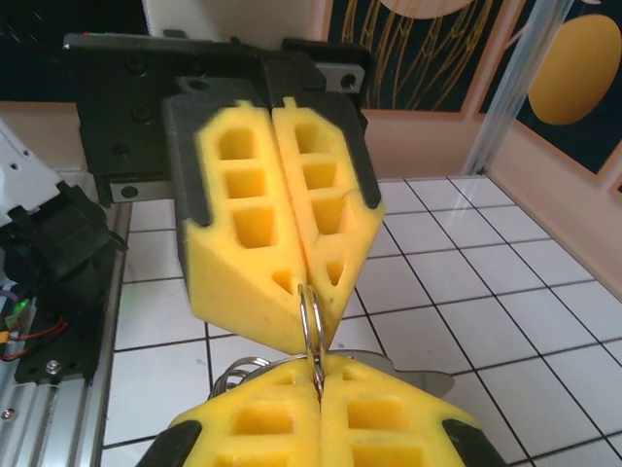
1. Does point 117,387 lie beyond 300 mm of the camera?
yes
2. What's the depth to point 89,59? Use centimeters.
Approximately 10.2 cm.
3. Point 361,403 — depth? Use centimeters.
Depth: 7.0 cm.
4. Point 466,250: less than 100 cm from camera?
yes
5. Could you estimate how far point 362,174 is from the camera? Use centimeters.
Point 362,174 sits about 10.7 cm away.
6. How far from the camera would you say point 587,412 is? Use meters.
0.431 m or so.
